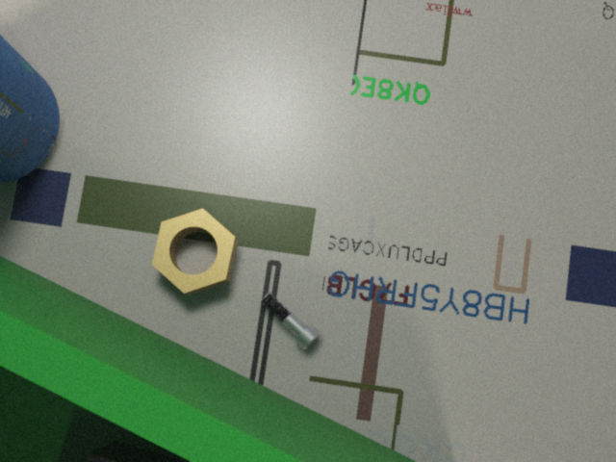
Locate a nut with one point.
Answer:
(174, 237)

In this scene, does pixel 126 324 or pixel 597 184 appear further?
pixel 597 184

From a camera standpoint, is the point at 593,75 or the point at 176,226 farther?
the point at 593,75

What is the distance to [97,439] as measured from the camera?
1.451 ft

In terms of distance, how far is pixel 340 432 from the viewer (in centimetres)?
38.8

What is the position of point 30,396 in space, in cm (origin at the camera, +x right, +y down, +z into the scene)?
(-14.4, 8.6, 44.5)

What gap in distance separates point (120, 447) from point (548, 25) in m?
0.319

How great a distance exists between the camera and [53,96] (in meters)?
0.458

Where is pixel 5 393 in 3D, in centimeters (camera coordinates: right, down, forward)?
(-15.7, 8.4, 44.6)

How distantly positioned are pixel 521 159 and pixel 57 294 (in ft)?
0.821

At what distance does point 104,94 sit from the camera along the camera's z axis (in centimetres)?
47.0

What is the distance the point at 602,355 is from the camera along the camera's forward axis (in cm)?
45.0

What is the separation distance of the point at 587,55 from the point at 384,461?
257 millimetres

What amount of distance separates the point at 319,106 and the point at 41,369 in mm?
270

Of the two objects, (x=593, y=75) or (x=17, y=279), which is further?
(x=593, y=75)

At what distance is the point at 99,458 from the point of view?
15.26 inches

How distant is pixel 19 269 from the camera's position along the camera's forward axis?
0.430 meters

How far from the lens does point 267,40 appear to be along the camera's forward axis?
0.474 meters
